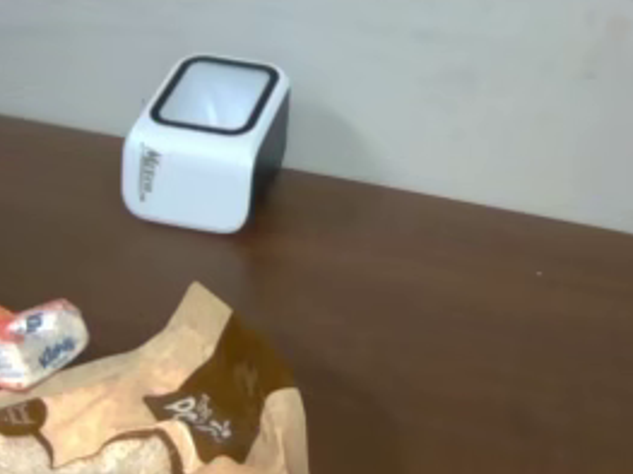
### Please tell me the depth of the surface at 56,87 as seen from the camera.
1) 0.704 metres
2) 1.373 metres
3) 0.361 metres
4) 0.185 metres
1

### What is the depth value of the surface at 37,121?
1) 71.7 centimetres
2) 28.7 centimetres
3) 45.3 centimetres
1

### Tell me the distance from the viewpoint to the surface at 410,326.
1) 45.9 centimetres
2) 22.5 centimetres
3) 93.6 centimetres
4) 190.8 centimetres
1

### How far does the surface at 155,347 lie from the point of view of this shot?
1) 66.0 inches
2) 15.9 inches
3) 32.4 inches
2

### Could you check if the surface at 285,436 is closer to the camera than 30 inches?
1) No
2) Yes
2

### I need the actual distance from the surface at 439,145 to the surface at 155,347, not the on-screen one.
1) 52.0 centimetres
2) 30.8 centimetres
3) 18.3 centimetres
2

